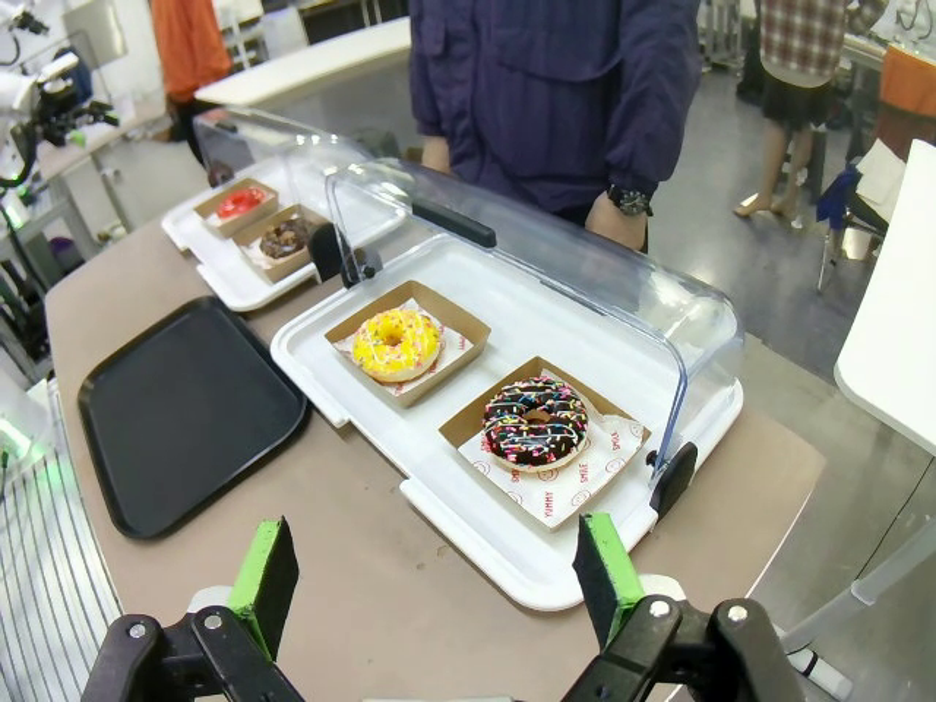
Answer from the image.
How far does the camera sit from the yellow donut? Report lengths in millimeters.
558 millimetres
What's the camera depth reading for the black tray? Report lengths in millimeters.
574 millimetres
Hey, how wide's the yellow donut? Report lengths in millimeters.
92 millimetres
